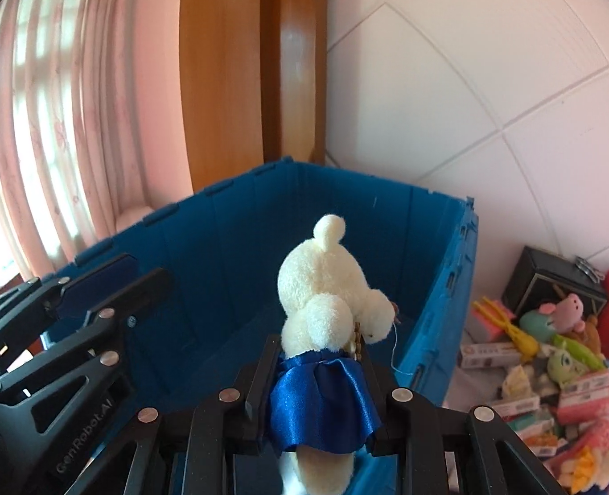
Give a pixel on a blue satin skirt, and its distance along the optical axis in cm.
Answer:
(323, 403), 7.9 cm

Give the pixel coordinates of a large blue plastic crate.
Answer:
(214, 270)

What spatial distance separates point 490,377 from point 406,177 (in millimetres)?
558

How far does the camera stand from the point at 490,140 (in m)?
0.549

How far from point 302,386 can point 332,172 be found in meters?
0.469

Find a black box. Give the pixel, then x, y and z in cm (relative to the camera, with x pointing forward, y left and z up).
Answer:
(547,283), at (45.4, -56.8, -7.1)

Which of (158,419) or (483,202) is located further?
(483,202)

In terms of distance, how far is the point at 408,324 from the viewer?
1.616 ft

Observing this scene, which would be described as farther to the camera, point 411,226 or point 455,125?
point 455,125

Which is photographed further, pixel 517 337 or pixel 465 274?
pixel 517 337

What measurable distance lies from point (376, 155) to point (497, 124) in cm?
36.0

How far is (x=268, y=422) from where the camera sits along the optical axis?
0.073 metres

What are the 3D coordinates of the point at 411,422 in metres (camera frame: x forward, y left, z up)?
(0.062, -0.030, -0.049)

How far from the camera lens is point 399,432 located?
63mm

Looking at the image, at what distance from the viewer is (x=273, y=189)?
1.686 ft

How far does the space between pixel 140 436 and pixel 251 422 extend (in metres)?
0.035

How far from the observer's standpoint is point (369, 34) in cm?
57.3

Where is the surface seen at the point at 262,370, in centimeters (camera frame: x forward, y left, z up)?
(9.2, 1.5, -4.4)

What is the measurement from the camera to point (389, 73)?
60.8 centimetres

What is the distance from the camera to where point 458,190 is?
66.1 cm
